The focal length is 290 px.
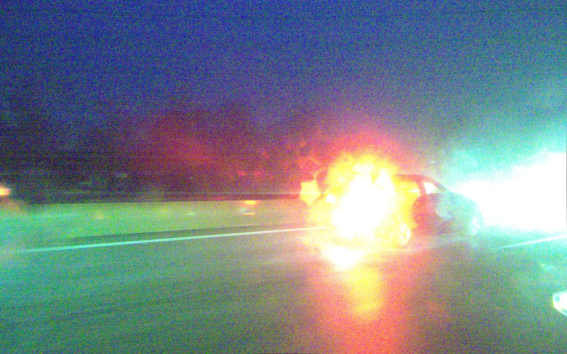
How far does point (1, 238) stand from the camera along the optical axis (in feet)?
21.1

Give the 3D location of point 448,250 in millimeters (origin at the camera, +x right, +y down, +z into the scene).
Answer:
(3479, 1465, 6215)

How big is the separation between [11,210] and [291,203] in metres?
6.52

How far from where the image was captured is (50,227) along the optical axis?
689cm

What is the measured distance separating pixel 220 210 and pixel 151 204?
76.3 inches

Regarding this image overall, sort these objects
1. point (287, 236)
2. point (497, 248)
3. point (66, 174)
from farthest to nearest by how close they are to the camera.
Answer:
point (66, 174) > point (497, 248) > point (287, 236)

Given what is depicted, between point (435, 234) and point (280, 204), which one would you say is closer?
point (280, 204)

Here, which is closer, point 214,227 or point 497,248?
point 497,248

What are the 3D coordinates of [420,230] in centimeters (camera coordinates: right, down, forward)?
(323, 117, 694)

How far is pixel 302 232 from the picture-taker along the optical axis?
5.14 meters

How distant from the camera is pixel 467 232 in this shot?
8.50 metres

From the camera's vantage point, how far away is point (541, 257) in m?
5.83

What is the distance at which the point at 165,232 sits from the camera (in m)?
7.90

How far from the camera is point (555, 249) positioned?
254 inches

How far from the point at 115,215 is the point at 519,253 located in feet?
31.3

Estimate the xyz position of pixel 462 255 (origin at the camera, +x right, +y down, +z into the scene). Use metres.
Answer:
(3.58, 1.48, 5.89)

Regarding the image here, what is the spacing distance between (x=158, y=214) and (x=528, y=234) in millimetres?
10342

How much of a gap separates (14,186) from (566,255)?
1892 centimetres

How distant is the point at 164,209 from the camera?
818 centimetres

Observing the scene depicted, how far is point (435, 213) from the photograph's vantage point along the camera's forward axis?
7.20 metres

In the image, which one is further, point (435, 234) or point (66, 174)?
point (66, 174)

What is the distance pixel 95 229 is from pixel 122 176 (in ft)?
119

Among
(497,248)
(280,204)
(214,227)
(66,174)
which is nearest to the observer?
(280,204)
